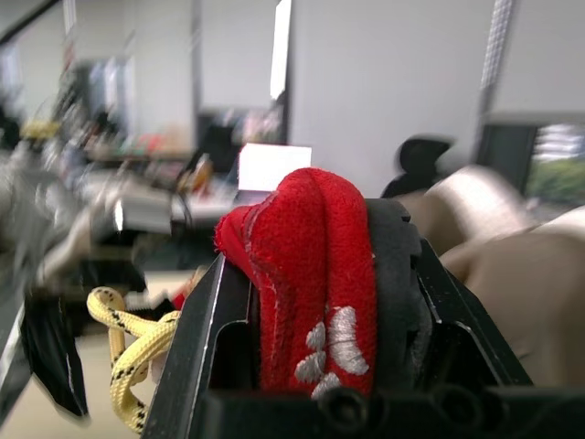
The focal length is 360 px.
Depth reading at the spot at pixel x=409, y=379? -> Approximately 6.1 cm
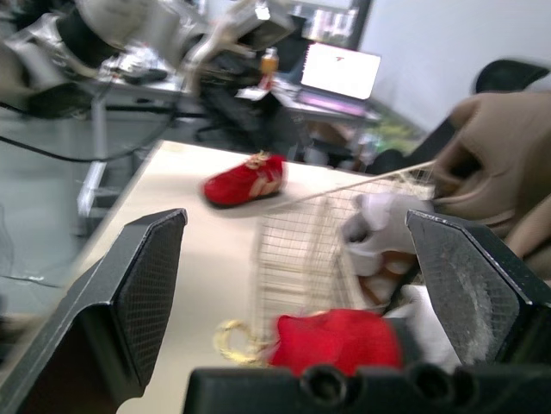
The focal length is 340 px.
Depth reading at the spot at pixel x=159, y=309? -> Approximately 7.9 cm
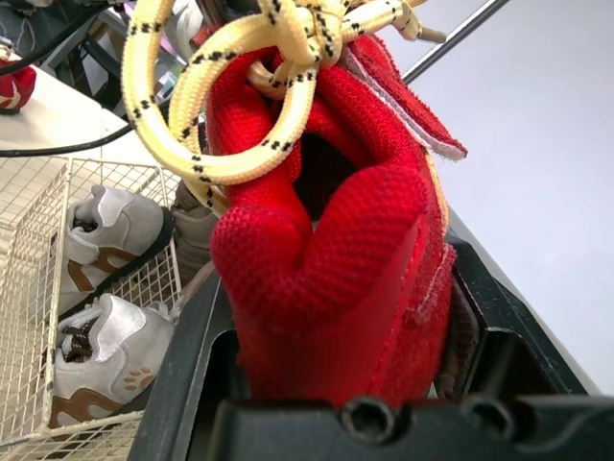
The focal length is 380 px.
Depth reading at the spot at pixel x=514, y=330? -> Approximately 6.2 cm
